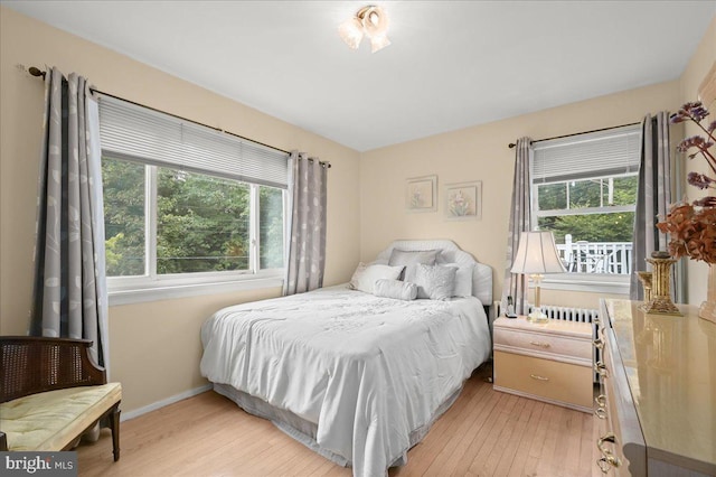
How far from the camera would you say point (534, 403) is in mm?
2428

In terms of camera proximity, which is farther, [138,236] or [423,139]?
[423,139]

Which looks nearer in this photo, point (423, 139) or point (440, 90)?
point (440, 90)

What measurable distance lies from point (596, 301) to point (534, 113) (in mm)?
1829

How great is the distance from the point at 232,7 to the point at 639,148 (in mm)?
3131

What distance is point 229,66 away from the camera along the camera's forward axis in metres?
2.33

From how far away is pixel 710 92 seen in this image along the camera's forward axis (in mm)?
1516

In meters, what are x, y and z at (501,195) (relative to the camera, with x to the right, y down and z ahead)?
(1.47, -0.44, 3.23)

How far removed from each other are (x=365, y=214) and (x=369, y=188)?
36cm

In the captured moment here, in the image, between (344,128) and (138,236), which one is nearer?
(138,236)

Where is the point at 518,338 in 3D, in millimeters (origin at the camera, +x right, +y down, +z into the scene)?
(1305, 814, 2562)

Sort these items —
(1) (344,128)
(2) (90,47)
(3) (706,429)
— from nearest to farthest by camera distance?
(3) (706,429)
(2) (90,47)
(1) (344,128)

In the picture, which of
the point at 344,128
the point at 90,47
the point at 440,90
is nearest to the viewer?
the point at 90,47

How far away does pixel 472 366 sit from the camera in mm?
2566

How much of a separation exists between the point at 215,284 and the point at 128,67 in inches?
68.1

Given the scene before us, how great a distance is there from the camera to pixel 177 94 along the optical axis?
2504 mm

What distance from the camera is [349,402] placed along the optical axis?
5.19 feet

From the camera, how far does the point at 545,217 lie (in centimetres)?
311

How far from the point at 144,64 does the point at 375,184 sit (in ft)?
8.84

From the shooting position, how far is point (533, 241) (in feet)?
8.53

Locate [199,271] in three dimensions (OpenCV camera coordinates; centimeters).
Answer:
(-138, 29, 274)

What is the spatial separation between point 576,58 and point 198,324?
11.4 feet

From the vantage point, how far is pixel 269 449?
6.17ft
